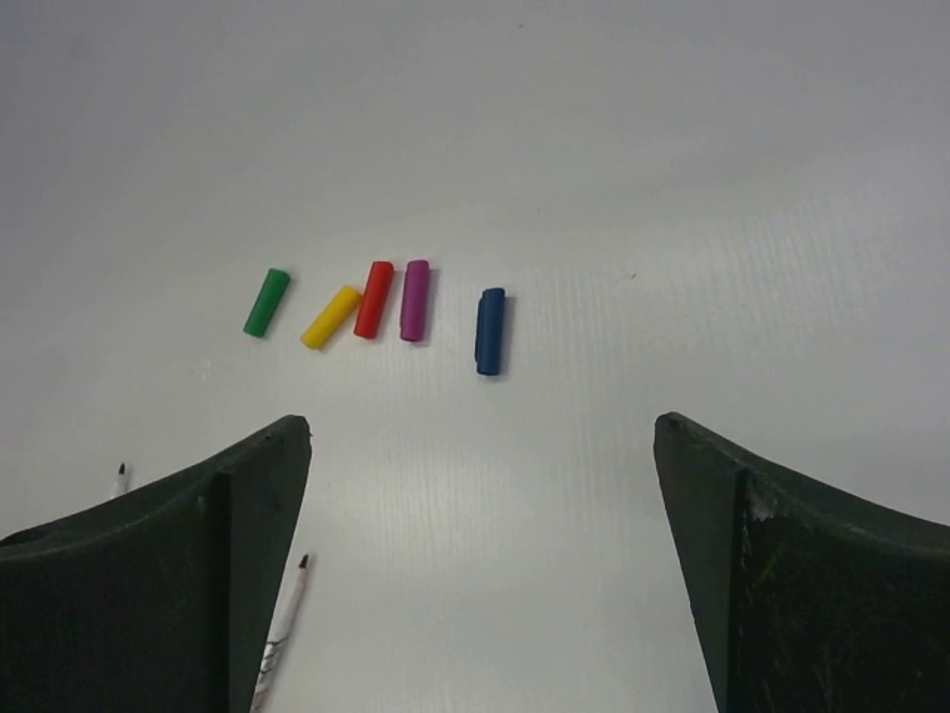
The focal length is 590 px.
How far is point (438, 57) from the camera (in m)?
0.339
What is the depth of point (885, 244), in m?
0.231
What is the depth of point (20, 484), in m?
0.397
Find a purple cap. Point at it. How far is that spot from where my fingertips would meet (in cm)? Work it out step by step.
Where the fingertips would meet: at (480, 426), depth: about 15.0 cm
Purple cap: at (417, 271), depth: about 30.2 cm
Forward = object depth - fingertip depth = 30.2 - 15.0 = 15.2 cm
Right of the fingertips: about -3.4 cm
Down from the fingertips: about -6.4 cm
Distance = sqrt(forward^2 + right^2 + down^2) = sqrt(15.2^2 + (-3.4)^2 + (-6.4)^2) = 16.8 cm
